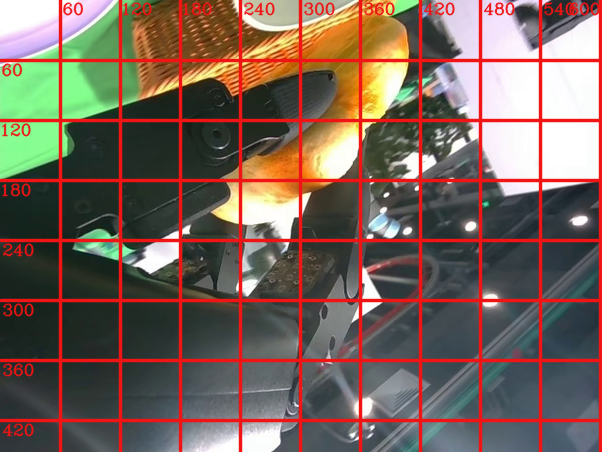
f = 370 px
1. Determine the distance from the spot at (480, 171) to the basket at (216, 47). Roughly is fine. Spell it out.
Eighteen feet
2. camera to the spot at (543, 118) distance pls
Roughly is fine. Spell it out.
Eight feet
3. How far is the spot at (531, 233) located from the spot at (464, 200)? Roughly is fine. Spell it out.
Four feet
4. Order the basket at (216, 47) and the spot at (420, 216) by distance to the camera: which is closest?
The basket at (216, 47)
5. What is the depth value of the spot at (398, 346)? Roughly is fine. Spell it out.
Fourteen feet
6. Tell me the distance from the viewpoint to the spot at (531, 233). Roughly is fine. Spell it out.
Fifteen feet
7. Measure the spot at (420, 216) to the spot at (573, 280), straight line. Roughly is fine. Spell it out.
Eight feet
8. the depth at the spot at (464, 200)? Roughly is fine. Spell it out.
Eighteen feet
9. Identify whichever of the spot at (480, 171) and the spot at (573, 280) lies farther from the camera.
The spot at (480, 171)
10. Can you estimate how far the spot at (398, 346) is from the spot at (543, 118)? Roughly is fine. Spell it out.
Nine feet
